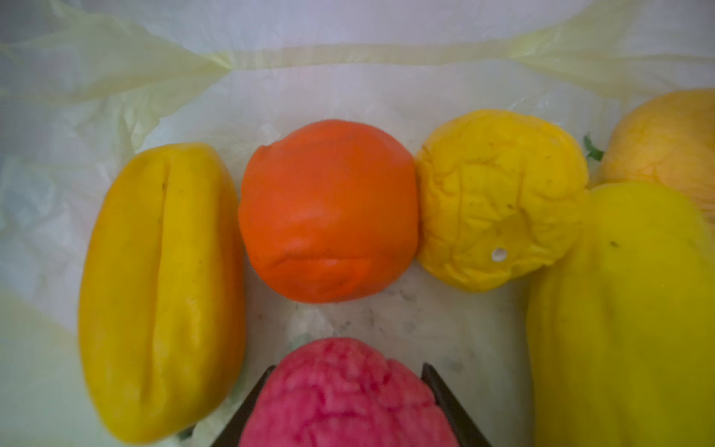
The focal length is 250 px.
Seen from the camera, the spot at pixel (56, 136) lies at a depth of 18.3cm.
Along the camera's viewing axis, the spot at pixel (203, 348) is 8.8cm out.
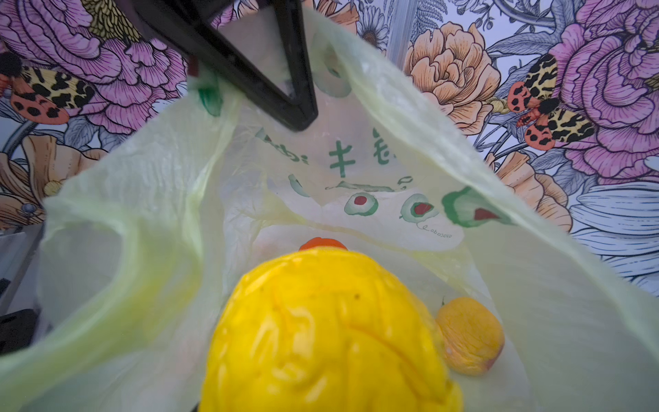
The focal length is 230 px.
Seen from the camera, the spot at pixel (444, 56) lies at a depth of 54.9cm.
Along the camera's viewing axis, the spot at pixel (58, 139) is 35.4cm out.
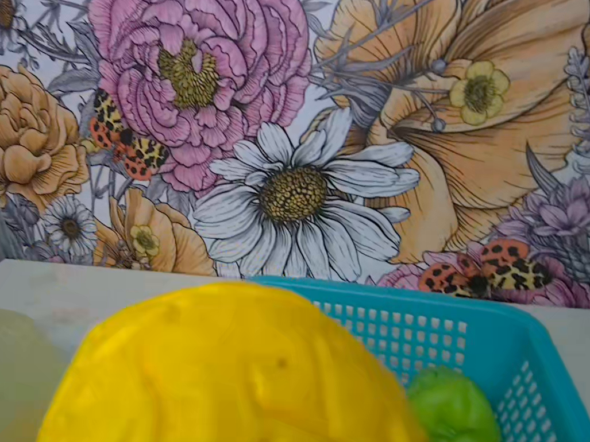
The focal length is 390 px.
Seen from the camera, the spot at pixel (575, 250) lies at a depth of 55.0cm.
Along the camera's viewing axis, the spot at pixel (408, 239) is 58.2cm out.
